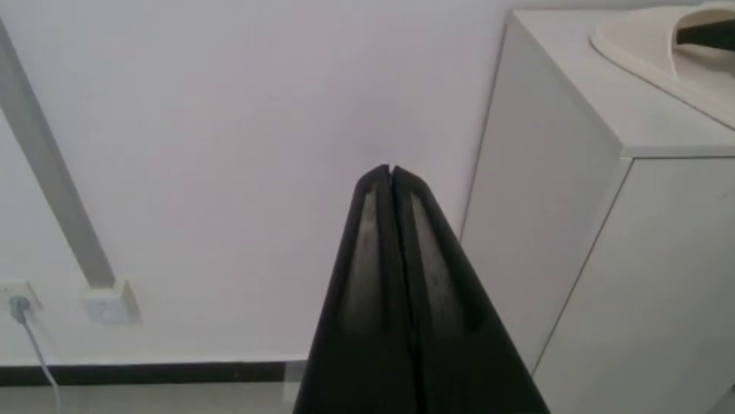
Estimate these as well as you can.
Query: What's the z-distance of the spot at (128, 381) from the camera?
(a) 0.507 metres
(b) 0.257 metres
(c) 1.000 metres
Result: c
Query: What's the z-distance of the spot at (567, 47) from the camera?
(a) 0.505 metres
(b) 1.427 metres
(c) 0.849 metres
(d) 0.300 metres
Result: a
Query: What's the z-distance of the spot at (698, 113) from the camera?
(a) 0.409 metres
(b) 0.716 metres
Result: a
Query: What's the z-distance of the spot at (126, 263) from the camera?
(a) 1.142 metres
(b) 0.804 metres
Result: b
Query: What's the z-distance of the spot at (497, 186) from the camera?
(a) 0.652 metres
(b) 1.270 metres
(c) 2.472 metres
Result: a
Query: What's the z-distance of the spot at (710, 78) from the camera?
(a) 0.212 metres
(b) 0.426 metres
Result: b
